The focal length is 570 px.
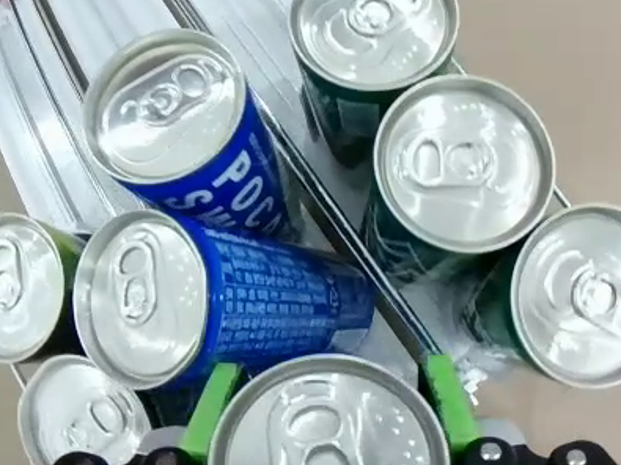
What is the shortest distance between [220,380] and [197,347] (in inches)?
0.44

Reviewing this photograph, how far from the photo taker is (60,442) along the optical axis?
0.17 metres

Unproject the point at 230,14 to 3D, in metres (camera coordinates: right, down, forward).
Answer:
(-0.048, -0.127, 0.313)

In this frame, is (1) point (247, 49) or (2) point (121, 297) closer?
(2) point (121, 297)

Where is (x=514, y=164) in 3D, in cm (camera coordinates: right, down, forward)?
(5.7, -1.9, 15.1)

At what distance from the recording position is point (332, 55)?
16.0 cm

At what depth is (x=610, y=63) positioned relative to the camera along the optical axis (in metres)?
0.30

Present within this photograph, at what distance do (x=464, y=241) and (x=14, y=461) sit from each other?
297mm

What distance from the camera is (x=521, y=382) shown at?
275 millimetres

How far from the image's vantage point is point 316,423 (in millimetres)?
109

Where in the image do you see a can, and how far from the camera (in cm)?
(327, 459), 10.6 cm

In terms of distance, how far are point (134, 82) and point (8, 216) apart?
7.1cm

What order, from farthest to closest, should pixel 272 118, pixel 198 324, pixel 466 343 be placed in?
pixel 272 118, pixel 466 343, pixel 198 324

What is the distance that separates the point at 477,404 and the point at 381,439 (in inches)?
7.48

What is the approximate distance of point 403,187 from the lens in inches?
5.94

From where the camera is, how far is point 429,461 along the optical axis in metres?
0.10

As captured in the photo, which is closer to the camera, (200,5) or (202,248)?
(202,248)

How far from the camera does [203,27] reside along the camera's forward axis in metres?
0.31
